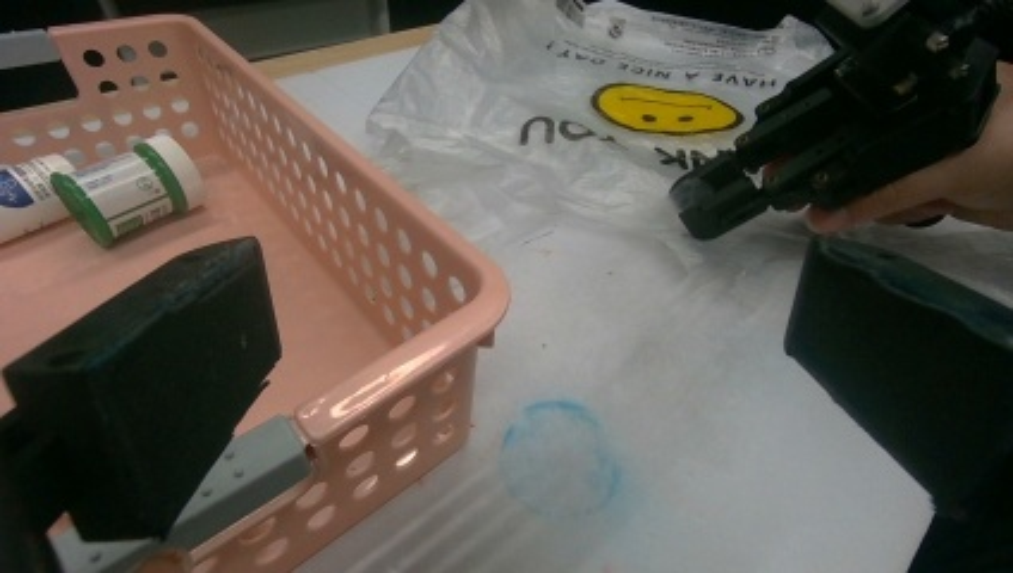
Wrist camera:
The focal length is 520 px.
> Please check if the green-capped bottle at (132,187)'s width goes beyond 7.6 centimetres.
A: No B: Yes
A
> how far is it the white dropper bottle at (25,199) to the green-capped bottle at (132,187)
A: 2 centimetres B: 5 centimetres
B
